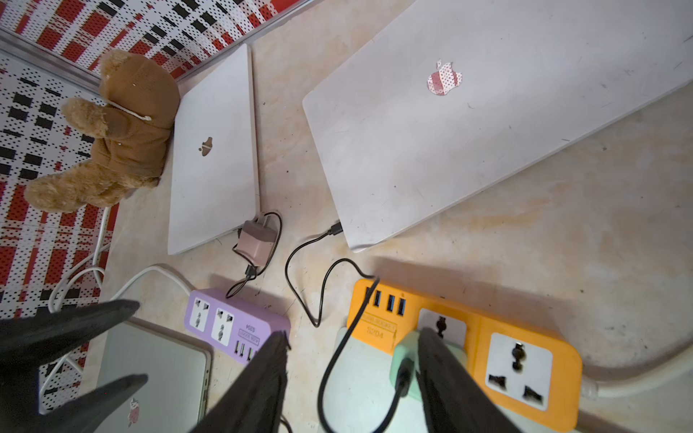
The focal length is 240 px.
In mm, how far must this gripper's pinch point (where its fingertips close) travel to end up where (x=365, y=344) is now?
146

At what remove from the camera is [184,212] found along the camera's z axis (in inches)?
16.38

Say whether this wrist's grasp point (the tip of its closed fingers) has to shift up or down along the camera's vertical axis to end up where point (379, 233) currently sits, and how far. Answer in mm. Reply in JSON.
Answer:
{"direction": "up", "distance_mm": 32}

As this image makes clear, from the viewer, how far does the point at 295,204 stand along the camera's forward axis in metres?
0.320

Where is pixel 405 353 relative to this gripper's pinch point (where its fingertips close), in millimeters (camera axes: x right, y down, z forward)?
(34, 29, 53)

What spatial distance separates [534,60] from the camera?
8.22 inches

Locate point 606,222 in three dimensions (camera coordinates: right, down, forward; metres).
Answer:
(0.188, 0.006, 0.176)

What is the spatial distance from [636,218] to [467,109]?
143mm

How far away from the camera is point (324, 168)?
0.295 metres

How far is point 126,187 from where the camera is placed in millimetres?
503

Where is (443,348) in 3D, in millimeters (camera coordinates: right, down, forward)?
(33, 44, 84)

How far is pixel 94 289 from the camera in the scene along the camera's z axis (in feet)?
1.849

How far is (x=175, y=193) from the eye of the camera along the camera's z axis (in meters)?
0.443

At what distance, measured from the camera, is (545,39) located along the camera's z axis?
8.19 inches

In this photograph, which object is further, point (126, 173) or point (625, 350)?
point (126, 173)

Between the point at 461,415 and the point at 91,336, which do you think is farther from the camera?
the point at 91,336

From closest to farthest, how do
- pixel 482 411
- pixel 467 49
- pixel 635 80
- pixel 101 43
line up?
1. pixel 482 411
2. pixel 635 80
3. pixel 467 49
4. pixel 101 43

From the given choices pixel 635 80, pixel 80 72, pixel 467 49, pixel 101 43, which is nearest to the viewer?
pixel 635 80

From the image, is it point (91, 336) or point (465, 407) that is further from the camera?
point (91, 336)

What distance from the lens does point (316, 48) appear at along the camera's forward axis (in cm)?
36.5

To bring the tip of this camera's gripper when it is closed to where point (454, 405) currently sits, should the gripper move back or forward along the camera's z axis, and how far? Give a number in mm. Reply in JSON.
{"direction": "back", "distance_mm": 28}

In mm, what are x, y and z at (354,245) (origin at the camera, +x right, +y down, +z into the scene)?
(7, 31, 253)

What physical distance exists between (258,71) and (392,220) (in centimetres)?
36.2

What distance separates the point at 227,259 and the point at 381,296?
25.7 centimetres

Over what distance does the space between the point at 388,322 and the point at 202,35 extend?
0.622 metres

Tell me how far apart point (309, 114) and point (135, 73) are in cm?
34.2

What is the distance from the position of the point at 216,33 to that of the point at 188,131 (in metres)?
0.206
